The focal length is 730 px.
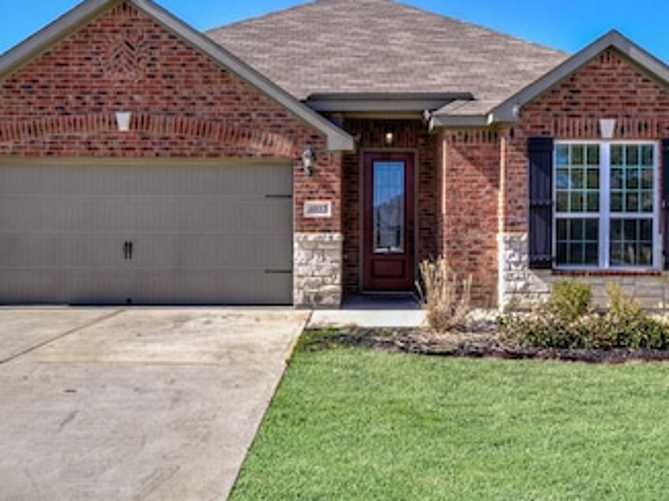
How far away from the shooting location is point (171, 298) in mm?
11943

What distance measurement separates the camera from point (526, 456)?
509cm

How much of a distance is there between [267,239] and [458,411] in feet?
20.3

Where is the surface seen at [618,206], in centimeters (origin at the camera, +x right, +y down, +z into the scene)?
(424, -66, 1076)

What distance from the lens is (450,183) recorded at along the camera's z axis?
37.0 feet

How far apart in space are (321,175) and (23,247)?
4.88 m

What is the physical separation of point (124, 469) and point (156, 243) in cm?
708

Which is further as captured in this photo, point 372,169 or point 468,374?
point 372,169

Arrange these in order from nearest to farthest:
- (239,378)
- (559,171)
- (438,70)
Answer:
(239,378) < (559,171) < (438,70)

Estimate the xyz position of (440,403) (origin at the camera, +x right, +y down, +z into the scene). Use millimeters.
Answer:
(909, 1288, 6409)

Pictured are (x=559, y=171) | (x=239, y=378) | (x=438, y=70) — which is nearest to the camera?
(x=239, y=378)

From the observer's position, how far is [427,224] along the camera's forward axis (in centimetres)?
1297

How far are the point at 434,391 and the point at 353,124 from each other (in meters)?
6.93

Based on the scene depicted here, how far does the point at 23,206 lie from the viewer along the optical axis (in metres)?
11.9

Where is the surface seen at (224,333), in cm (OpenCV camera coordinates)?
(-139, 103, 959)

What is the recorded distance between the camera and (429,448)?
17.3ft

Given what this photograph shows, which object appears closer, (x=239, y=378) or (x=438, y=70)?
(x=239, y=378)

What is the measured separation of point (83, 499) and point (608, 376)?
16.4 ft

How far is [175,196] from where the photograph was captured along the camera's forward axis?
11.7 metres

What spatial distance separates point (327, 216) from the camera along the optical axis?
37.5 ft

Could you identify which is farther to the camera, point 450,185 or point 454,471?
point 450,185

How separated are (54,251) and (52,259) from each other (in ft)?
0.45

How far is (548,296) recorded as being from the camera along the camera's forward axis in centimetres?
1068
